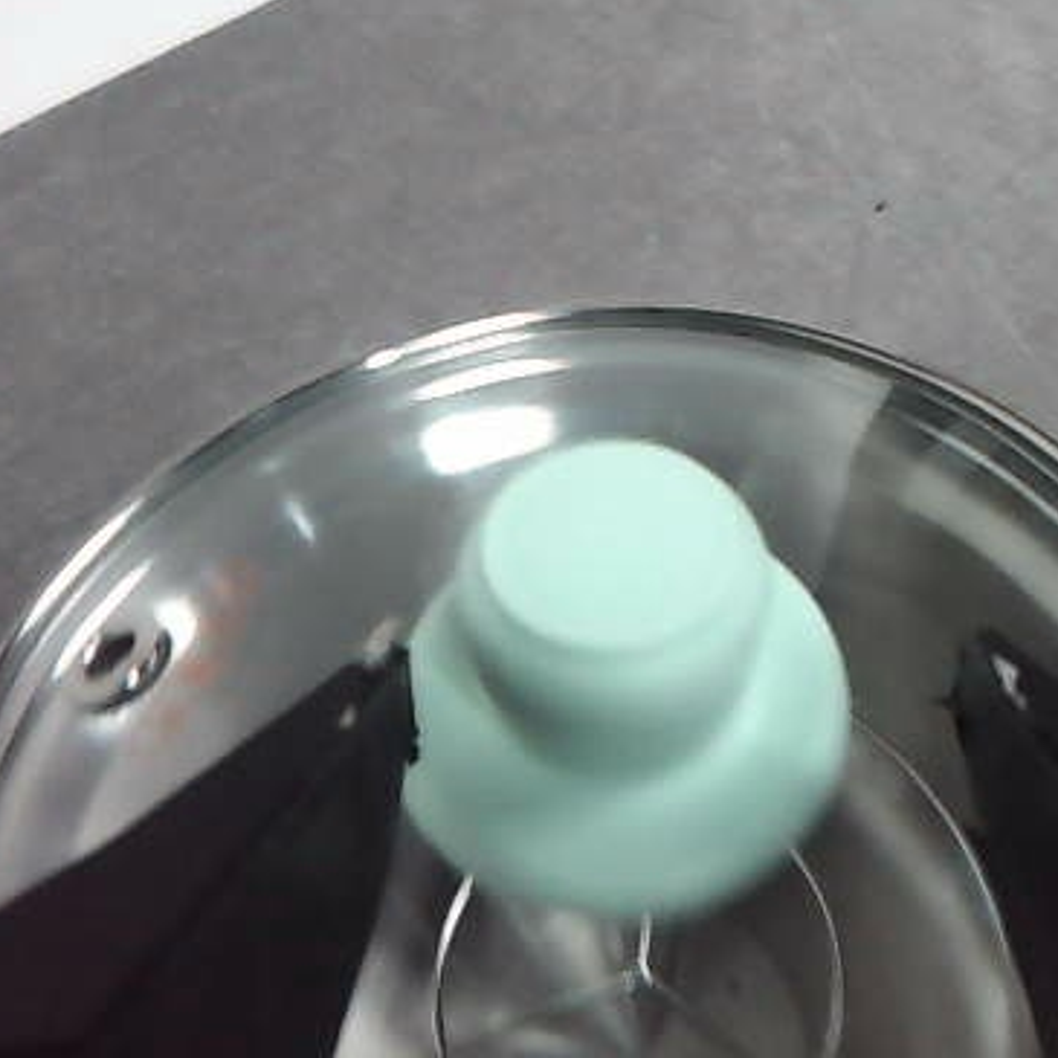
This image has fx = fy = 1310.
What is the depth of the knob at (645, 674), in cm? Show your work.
True size ≈ 4.5 cm
Endpoints: (512, 897), (745, 509)
Size in the image = √((745 - 512)² + (897 - 509)²) = 453 px
Depth = focal length × true size / size in the image = 1310 × 4.5 / 453 = 13.0 cm
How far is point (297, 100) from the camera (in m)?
0.525
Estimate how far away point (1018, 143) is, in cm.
50.0
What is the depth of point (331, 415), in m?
0.201
